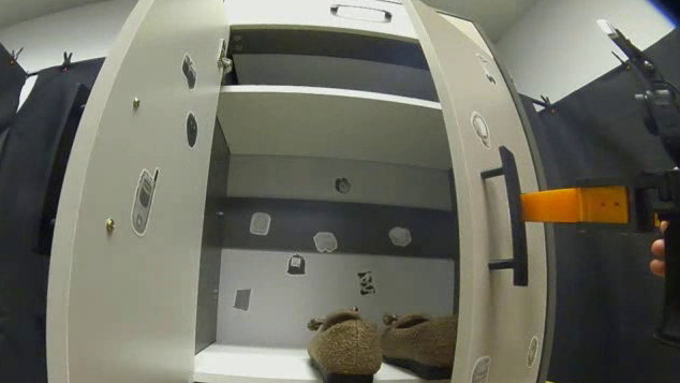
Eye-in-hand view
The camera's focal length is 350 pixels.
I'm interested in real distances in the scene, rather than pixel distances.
Distance from the point at <58, 313> to the point at <380, 119>? Answer: I get 57.6 cm.
Would the point at <380, 119> be farther from the viewpoint than the point at <189, 351>? True or false? Answer: True
I want to know how far the point at <43, 181> is from the point at <423, 327>. Answer: ~105.6 cm
does the point at <308, 255> exceed 100 cm in distance from the camera
True or false? Answer: False
camera distance: the point at <272, 351> less than the point at <43, 181>? True or false? Answer: True
